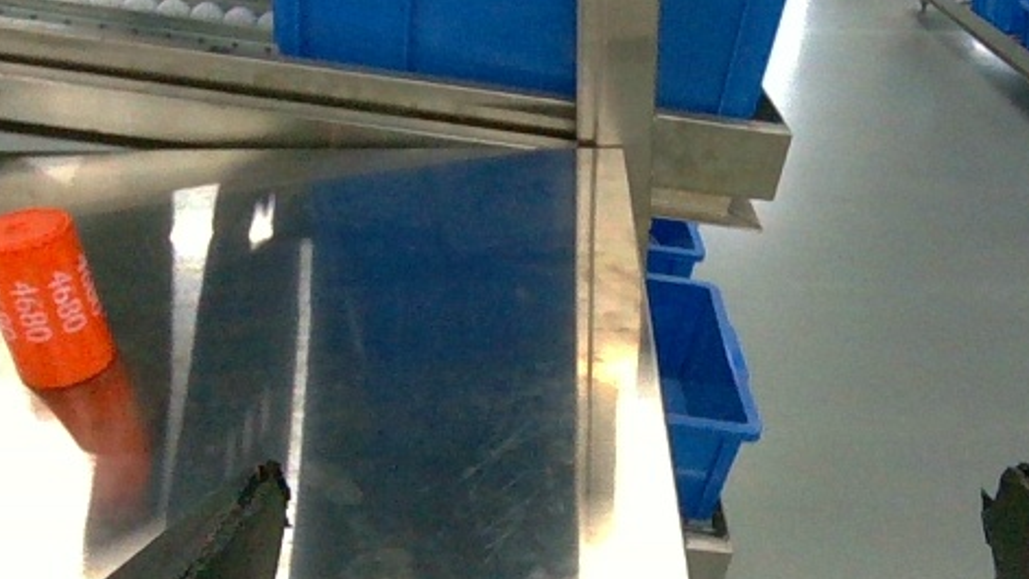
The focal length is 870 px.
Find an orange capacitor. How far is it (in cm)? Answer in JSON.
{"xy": [29, 261], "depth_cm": 42.4}
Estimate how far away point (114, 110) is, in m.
0.75
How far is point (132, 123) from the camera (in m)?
0.76
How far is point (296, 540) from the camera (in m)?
0.37
